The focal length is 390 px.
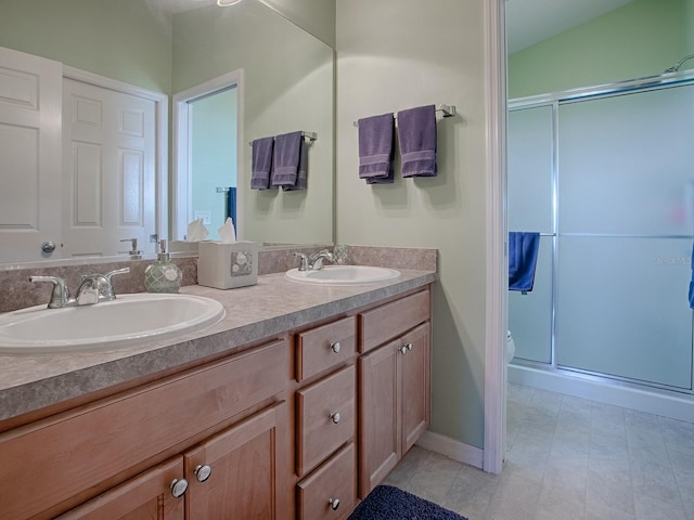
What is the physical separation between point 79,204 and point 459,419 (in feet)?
5.57

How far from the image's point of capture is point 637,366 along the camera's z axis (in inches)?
99.2

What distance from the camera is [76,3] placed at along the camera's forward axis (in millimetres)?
1108

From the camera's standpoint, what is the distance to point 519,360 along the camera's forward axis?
2.83 m

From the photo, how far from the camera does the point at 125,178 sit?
1.22 m

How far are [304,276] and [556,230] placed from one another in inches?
81.7

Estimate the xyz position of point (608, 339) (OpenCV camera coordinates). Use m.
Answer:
(1.79, 0.54, 2.63)

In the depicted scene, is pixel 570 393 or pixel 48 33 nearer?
pixel 48 33

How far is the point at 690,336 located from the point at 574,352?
64cm

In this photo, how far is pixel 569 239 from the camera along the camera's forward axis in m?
2.76

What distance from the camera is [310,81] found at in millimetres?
2051

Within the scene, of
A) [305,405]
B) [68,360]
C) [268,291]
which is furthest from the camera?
[268,291]

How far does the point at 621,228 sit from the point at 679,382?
1.01m

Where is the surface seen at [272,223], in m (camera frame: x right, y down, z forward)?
(-0.36, -0.18, 1.88)

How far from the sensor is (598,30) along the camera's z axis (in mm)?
2791

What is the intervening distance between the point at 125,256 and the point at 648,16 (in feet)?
11.4

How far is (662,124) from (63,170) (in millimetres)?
3146

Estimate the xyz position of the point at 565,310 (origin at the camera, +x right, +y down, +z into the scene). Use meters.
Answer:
(1.58, 0.36, 2.78)

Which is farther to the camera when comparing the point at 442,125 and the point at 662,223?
the point at 662,223

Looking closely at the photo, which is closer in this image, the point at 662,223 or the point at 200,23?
the point at 200,23

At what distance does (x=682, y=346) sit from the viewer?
237 cm

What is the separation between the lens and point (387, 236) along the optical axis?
195cm

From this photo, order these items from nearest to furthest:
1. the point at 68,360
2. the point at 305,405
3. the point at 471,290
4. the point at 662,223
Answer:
1. the point at 68,360
2. the point at 305,405
3. the point at 471,290
4. the point at 662,223
